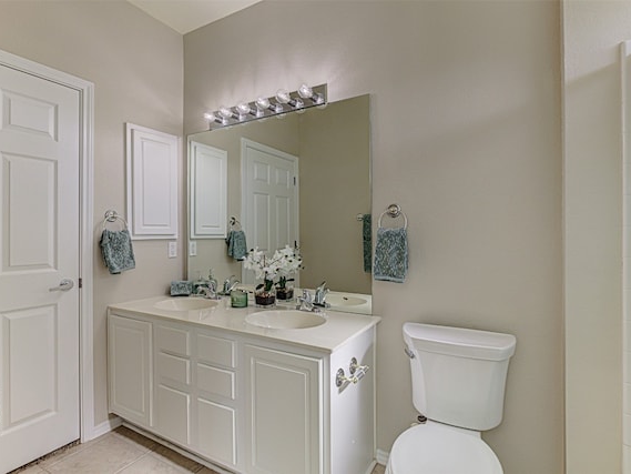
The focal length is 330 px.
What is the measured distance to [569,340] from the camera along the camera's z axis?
1327 millimetres

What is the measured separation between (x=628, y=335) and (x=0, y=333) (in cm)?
275

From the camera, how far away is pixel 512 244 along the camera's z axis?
4.95 ft

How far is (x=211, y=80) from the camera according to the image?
2433mm

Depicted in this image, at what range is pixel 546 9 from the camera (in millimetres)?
1436

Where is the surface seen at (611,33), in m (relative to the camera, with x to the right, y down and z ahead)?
(1.10, -0.75, 1.25)

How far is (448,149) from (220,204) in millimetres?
1542

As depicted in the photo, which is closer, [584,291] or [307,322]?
[584,291]

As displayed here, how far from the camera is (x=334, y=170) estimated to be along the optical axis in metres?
1.93

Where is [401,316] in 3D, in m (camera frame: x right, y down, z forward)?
(0.45, 0.42, 1.74)

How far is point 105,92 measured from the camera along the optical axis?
82.3 inches

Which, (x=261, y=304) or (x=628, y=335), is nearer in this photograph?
(x=628, y=335)

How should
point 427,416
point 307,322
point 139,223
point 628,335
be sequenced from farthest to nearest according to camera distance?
point 139,223 > point 307,322 > point 427,416 > point 628,335

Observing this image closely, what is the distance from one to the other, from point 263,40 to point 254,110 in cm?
46

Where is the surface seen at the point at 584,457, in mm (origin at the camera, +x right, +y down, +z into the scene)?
(1050, 860, 1309)

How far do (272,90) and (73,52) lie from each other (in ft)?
3.81

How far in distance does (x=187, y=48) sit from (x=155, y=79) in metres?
0.39

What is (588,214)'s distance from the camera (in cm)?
129

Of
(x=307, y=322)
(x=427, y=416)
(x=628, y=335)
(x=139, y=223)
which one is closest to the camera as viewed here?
(x=628, y=335)

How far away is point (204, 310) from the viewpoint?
199 centimetres

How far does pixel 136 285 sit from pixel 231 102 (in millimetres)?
1419

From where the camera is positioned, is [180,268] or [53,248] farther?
[180,268]

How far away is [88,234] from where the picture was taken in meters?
1.99
